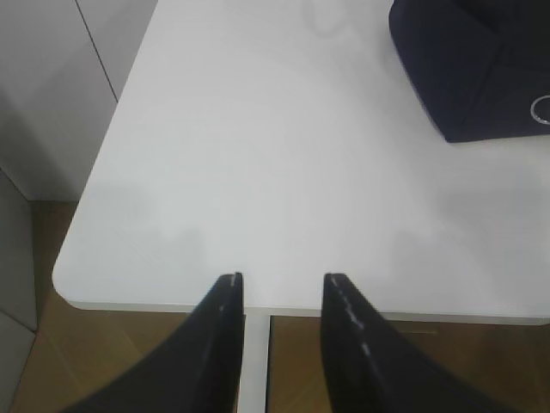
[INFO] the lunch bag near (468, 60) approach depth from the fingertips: 29 centimeters.
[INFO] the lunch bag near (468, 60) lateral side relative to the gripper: Right.
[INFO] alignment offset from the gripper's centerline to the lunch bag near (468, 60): Right by 17 centimeters, then up by 5 centimeters.
